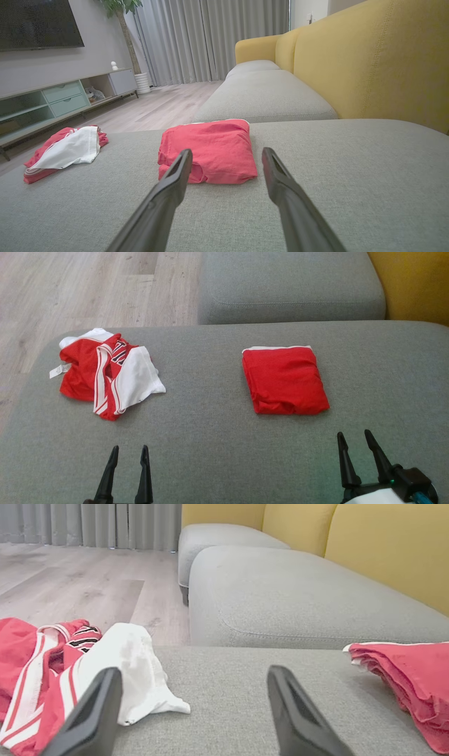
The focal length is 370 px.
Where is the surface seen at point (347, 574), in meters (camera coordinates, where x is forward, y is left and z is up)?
(1.196, -0.378, 0.172)

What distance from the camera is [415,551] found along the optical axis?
111.0 cm

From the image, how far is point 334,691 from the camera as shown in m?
0.387

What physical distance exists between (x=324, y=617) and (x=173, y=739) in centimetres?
53.1

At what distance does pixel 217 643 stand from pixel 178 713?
41.8 centimetres

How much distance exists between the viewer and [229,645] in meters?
0.712

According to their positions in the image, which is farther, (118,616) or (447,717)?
(118,616)

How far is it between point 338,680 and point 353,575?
2.771 feet

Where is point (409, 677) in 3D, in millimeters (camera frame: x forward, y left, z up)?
(340, -163, -42)

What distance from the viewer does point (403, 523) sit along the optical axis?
118.3cm

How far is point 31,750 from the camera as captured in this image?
0.258 meters

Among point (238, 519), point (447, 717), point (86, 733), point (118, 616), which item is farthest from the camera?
point (238, 519)

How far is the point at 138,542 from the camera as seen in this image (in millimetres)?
3676

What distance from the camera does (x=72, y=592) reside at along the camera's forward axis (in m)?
2.028

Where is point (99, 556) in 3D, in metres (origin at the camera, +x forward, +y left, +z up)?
(3.135, 1.068, 0.628)

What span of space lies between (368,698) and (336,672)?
67mm

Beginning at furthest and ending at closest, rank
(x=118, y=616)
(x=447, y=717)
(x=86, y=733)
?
(x=118, y=616), (x=447, y=717), (x=86, y=733)

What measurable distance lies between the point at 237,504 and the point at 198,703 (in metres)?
2.711

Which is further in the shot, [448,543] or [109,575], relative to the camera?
[109,575]

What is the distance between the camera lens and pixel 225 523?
2.897m

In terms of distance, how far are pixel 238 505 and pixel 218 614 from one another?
2.253 metres

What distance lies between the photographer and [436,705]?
308 millimetres

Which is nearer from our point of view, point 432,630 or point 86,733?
point 86,733
